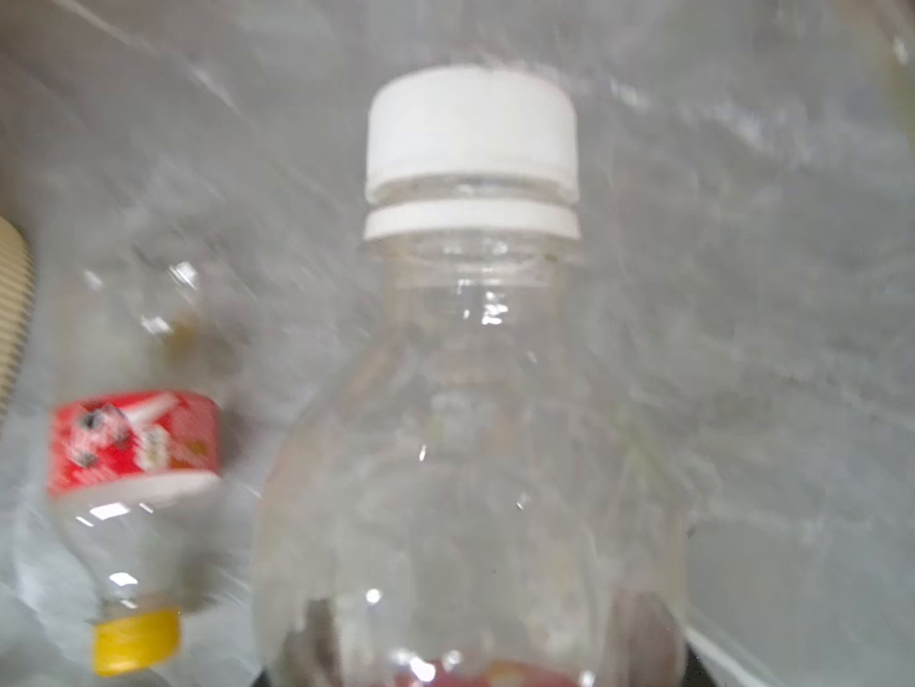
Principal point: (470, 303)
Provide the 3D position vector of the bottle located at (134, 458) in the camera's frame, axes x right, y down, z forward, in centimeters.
(-13.1, 5.3, 21.6)

